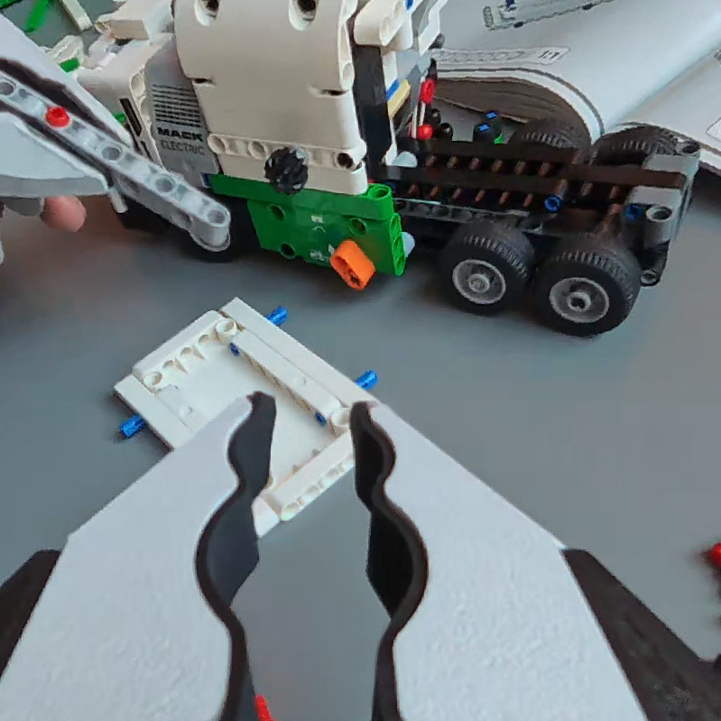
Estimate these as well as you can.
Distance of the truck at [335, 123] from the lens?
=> roughly 225 mm
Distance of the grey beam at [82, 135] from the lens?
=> roughly 201 mm
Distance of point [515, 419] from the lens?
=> roughly 224 mm
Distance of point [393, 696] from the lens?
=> roughly 70 mm
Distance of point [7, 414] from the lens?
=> roughly 262 mm
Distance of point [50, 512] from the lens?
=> roughly 227 mm
